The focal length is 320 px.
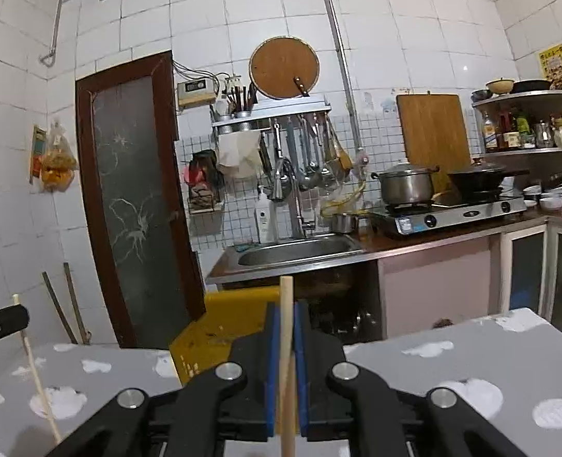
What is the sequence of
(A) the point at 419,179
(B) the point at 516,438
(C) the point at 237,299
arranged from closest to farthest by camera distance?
(B) the point at 516,438
(C) the point at 237,299
(A) the point at 419,179

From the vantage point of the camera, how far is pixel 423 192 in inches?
49.08

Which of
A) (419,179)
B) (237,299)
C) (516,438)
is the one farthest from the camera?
(419,179)

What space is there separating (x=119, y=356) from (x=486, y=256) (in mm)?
1371

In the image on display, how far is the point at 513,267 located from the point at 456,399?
144.3 cm

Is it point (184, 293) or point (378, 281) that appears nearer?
point (378, 281)

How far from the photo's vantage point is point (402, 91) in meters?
1.576

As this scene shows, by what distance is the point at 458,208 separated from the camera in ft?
3.784

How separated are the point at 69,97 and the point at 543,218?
103.89 inches

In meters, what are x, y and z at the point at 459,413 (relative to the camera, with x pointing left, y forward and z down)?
(-0.042, 0.057, 0.044)

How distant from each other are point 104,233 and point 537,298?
2338 mm

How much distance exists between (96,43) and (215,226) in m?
1.386

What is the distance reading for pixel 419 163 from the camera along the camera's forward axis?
1594 millimetres

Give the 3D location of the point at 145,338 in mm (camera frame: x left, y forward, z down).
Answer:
(827, 1742, 672)

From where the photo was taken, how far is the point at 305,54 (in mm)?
1519

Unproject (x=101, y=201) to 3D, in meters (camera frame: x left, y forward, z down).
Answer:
(1.025, 1.613, -0.152)

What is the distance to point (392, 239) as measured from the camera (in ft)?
3.965

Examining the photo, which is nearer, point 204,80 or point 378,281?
point 378,281

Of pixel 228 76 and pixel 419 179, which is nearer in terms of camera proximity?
pixel 419 179

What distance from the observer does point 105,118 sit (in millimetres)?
1560

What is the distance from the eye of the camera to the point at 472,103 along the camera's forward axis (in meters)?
1.587

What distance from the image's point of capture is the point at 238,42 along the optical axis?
1515 mm

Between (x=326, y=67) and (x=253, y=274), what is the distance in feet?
3.865
